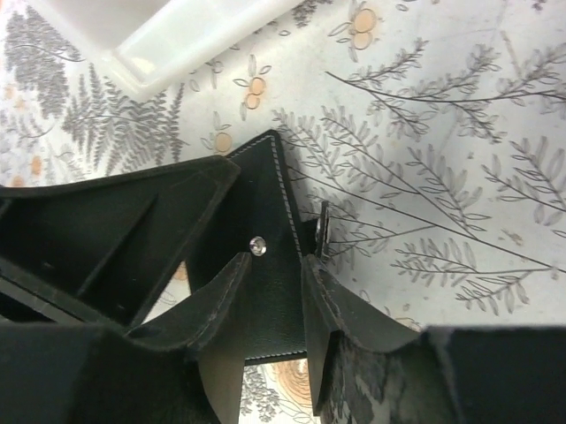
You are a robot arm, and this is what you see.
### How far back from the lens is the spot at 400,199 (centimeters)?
Roughly 15.7 centimeters

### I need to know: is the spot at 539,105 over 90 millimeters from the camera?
Yep

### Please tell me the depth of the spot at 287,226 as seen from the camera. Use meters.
Roughly 0.172 meters

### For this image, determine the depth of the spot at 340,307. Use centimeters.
Roughly 9.0 centimeters

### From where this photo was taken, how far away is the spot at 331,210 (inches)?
Roughly 6.9 inches

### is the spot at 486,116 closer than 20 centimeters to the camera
Yep

